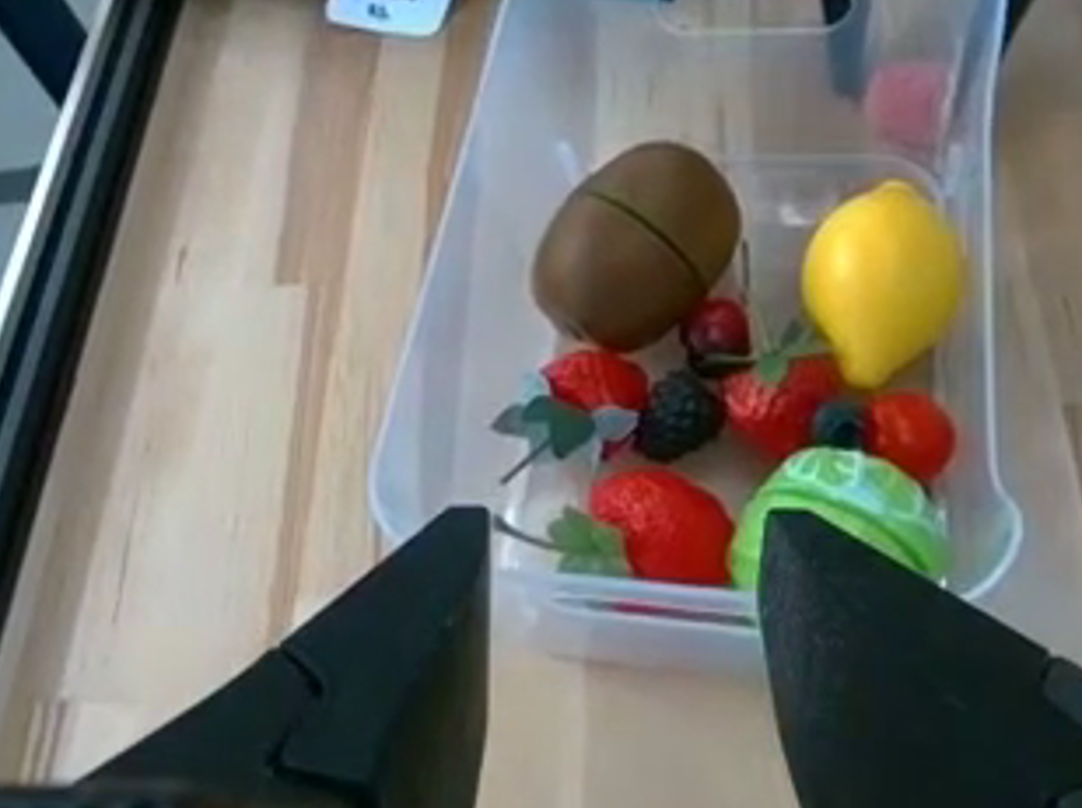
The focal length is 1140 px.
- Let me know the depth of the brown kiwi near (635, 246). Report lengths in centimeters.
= 31.7
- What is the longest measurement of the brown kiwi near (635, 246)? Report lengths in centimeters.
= 6.6
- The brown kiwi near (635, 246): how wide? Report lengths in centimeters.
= 4.7
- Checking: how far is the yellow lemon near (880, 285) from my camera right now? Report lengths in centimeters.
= 29.6
